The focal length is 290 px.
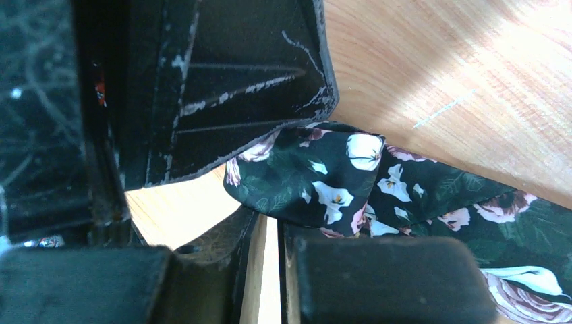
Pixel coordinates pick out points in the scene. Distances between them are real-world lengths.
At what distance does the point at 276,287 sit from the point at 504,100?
144 millimetres

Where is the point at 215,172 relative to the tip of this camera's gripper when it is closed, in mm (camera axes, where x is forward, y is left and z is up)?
(25, 35, 11)

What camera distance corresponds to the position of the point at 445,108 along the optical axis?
10.9 cm

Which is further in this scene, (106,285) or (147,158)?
(147,158)

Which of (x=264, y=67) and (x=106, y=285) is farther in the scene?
(x=264, y=67)

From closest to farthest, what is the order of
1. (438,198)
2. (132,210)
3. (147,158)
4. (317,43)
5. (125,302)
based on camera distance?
(125,302) < (147,158) < (317,43) < (438,198) < (132,210)

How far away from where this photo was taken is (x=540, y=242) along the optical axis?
93 millimetres

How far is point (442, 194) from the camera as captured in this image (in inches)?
4.18

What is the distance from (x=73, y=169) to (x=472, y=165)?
122mm

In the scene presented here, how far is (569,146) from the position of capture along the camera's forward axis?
94mm

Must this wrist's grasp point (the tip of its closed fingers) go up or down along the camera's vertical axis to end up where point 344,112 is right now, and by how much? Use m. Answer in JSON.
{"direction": "up", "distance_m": 0.039}

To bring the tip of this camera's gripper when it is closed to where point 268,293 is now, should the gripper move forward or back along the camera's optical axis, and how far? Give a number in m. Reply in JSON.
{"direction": "forward", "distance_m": 0.025}

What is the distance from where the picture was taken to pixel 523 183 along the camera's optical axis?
102 millimetres

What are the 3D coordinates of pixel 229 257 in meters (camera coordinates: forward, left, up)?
(0.064, 0.012, -0.022)

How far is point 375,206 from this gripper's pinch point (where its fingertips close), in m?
0.053

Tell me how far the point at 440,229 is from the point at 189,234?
15.5 centimetres

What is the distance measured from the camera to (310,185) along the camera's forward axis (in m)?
0.099

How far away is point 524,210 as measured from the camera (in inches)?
3.70

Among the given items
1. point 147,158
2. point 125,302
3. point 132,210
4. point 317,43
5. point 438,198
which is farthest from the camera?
point 132,210

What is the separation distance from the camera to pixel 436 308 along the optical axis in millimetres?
29

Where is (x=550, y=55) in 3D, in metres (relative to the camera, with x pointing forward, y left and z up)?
(0.092, -0.086, 0.033)

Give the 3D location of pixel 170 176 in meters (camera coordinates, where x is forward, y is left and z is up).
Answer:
(0.071, 0.028, -0.004)

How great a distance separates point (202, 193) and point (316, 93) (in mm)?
113

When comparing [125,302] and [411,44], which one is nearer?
[125,302]

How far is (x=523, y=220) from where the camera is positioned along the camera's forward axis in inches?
3.72

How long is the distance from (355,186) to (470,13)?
7.2 cm

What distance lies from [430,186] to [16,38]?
0.381 feet
